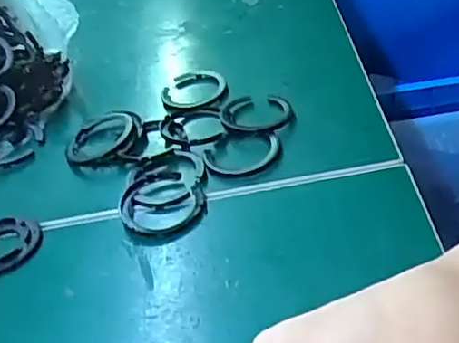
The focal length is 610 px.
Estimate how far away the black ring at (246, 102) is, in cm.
43.1
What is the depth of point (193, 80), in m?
0.464
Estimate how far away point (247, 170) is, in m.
0.399
